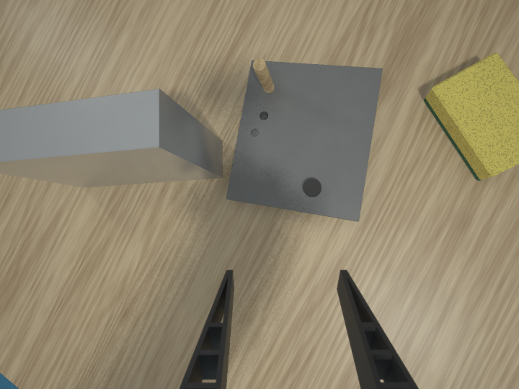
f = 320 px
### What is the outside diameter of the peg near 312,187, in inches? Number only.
0.8

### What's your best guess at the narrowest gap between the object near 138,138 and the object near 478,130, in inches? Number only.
9.1

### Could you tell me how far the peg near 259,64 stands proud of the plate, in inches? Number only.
2.1

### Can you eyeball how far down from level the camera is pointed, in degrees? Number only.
76

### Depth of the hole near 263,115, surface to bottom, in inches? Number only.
0.5

